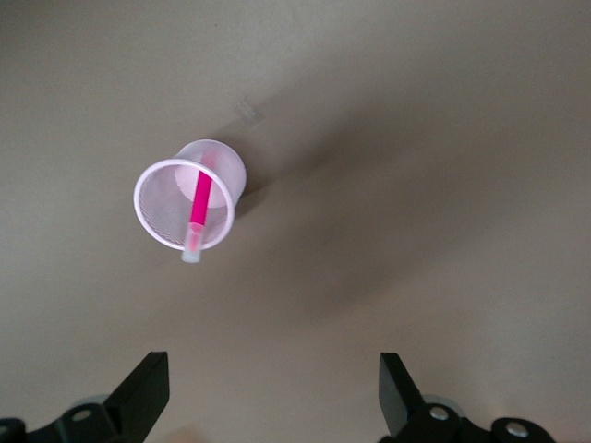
gripper line to the pink marker near (195, 214), vertical (wrist cam) (centimetres): 5.7 up
the pink marker near (195, 214) offset from gripper (L/R) (centimetres): 8.7 to the left
end effector advance needed to reach the pink marker near (195, 214) (centimetres): 17.7
